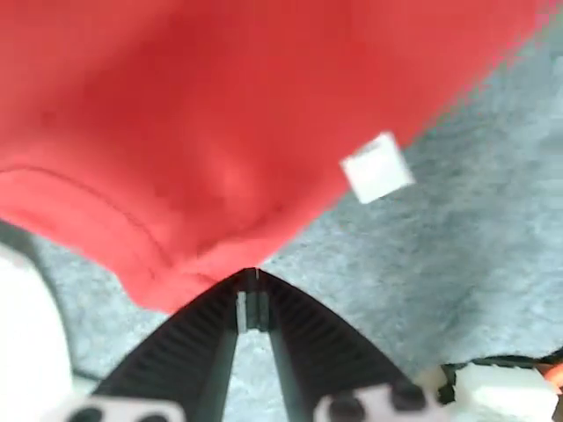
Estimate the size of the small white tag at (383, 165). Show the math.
Real size ≈ 2.0 cm
Opposite edges: (349, 182), (402, 156)
Apparent size = √((402 − 349)² + (182 − 156)²) = 59 px
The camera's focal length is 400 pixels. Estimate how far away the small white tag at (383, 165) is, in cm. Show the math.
Depth = focal length × real size / apparent size = 400 × 2.0 / 59 = 13.6 cm
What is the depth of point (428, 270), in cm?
17.0
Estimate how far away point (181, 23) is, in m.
0.104
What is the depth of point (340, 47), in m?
0.113
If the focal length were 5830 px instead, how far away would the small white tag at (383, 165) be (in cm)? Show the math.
Depth = focal length × real size / apparent size = 5830 × 2.0 / 59 = 197.6 cm
